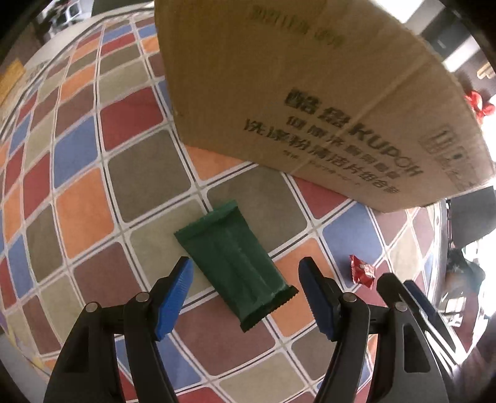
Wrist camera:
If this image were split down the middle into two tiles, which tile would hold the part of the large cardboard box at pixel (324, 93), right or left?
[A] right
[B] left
A
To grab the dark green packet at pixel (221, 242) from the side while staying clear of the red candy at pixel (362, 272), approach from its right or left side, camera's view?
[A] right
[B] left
B
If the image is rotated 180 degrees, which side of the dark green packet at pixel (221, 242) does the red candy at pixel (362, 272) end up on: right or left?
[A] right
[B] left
B
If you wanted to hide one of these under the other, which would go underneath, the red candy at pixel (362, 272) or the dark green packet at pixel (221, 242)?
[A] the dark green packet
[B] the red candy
B
